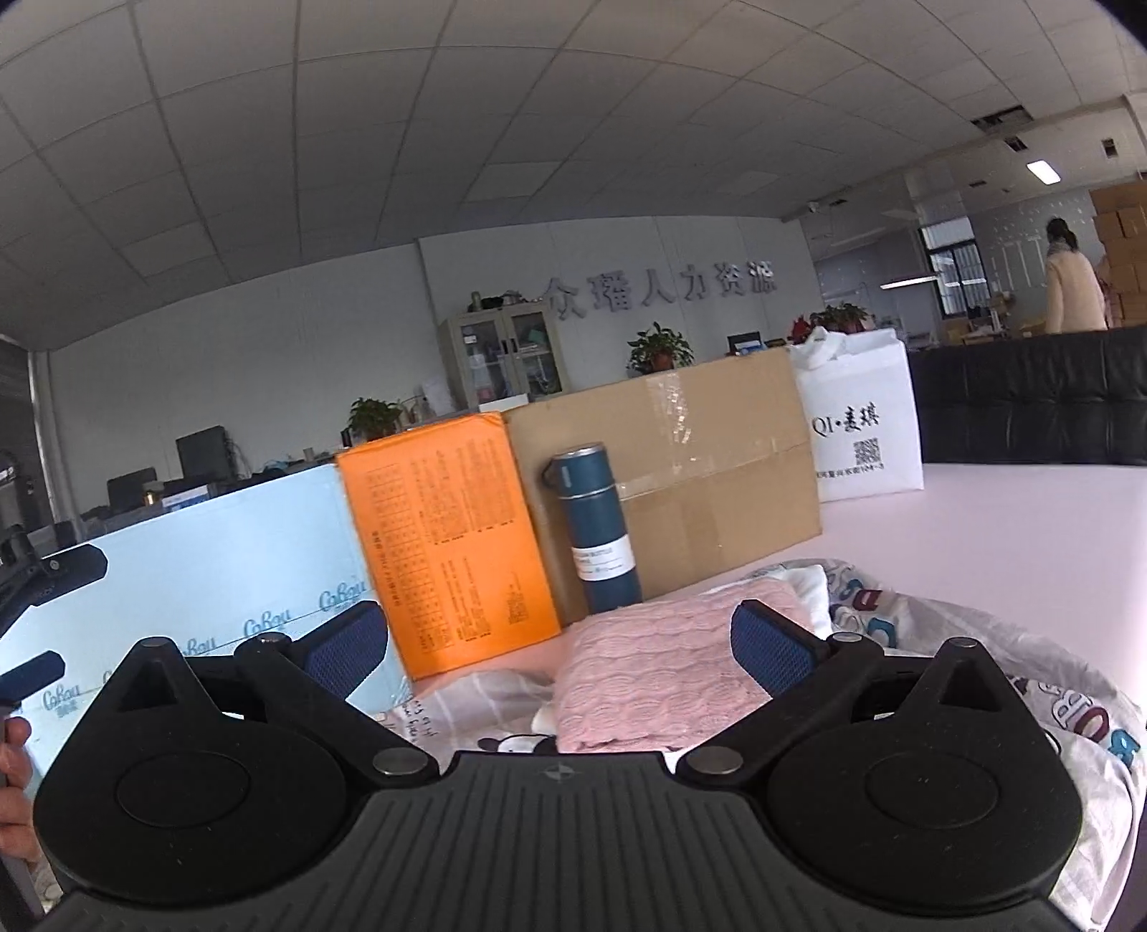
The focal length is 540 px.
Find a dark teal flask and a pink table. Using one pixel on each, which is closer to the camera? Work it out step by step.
Dark teal flask: pixel (596, 524), depth ≈ 56.6 cm
Pink table: pixel (1004, 531), depth ≈ 49.1 cm
Comparison: 49.1 < 56.6
Answer: pink table
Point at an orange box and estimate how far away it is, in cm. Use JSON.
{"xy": [445, 545], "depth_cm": 60.0}
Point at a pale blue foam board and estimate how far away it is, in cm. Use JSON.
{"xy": [216, 567], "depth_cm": 43.7}
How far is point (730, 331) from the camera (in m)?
5.09
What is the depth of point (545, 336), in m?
4.10
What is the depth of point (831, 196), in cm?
461.7
